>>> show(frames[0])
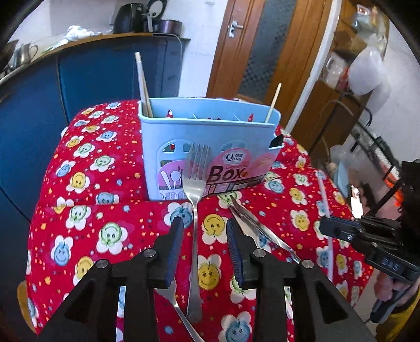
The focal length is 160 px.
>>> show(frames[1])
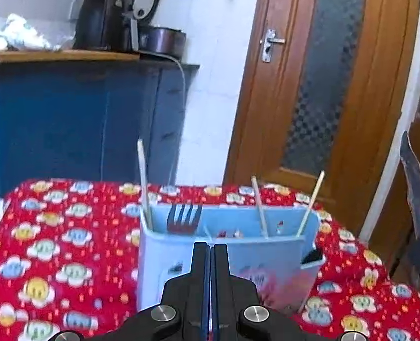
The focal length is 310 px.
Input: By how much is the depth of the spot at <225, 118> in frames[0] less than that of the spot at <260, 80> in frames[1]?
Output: 134.9 centimeters
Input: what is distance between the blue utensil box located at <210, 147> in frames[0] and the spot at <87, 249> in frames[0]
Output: roughly 17.8 centimeters
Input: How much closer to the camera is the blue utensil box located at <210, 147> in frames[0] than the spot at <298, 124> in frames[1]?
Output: 142.3 centimeters
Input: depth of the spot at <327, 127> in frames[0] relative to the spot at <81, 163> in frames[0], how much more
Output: roughly 29.7 centimeters
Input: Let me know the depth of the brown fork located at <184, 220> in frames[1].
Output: roughly 23.3 centimeters
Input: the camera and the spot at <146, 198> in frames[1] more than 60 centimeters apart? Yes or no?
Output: no
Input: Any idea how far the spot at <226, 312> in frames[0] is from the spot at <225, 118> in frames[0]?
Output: roughly 23.5 centimeters
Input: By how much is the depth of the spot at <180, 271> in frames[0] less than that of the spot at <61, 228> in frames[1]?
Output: 23.8 centimeters
